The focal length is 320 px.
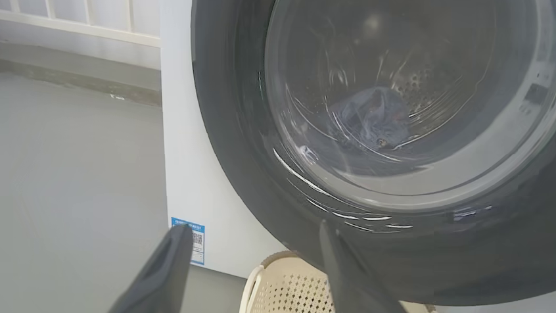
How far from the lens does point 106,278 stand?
1.945 ft

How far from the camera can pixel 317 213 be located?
46.8 cm

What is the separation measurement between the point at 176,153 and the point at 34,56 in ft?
4.42

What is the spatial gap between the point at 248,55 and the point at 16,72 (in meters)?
1.45

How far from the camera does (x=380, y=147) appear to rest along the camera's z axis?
48.9cm

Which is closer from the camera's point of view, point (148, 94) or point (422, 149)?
point (422, 149)

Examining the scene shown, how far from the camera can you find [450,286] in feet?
1.38

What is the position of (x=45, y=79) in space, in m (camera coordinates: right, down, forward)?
(-0.989, -0.331, 1.360)

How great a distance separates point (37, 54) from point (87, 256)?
4.050 feet

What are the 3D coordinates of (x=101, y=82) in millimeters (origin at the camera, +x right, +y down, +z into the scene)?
(-720, -302, 1324)

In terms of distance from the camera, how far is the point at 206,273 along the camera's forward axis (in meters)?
0.64

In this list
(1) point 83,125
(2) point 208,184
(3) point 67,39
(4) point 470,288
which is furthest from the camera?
(3) point 67,39

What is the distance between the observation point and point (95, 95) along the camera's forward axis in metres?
1.36

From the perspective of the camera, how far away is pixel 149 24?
1321 millimetres

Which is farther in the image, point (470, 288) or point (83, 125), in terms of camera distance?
point (83, 125)

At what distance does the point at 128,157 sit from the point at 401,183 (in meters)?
0.82

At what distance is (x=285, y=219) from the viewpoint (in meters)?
0.49
